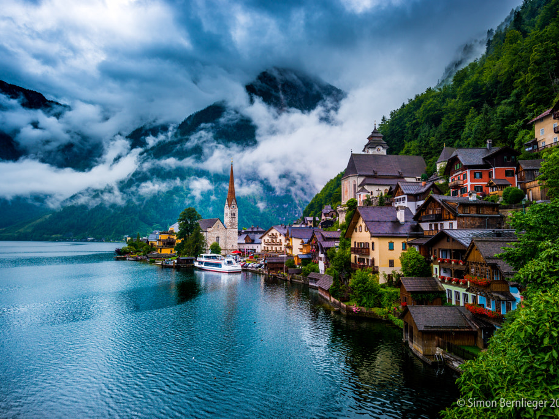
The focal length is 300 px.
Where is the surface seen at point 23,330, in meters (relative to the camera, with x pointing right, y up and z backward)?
(-29.24, -13.83, -34.40)

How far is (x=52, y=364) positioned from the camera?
25710 millimetres

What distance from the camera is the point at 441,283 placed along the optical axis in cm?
3079

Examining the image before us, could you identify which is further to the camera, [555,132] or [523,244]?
[555,132]

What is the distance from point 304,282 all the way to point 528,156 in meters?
43.8

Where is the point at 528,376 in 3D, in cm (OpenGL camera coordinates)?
(697, -469, -851)

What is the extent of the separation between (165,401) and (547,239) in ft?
81.3

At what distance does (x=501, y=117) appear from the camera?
6123cm

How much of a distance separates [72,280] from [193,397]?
63.3m

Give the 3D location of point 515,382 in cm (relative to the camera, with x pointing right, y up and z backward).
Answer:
(728, -535, -937)

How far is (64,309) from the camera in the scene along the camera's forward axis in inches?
1732

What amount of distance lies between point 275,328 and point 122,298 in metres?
31.3

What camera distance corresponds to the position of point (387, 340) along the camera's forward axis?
2835cm

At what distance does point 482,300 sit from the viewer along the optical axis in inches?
973

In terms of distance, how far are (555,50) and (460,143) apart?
23.4 meters

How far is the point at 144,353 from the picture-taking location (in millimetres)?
27896

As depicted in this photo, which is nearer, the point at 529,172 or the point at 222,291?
the point at 529,172

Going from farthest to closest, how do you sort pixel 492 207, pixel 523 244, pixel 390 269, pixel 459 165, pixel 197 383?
1. pixel 459 165
2. pixel 390 269
3. pixel 492 207
4. pixel 197 383
5. pixel 523 244

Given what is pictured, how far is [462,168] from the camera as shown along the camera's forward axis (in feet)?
163

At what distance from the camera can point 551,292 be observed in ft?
28.0

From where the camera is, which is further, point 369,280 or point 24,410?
point 369,280

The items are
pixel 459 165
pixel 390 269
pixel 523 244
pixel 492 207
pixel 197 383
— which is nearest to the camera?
pixel 523 244

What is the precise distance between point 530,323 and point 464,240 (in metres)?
21.9
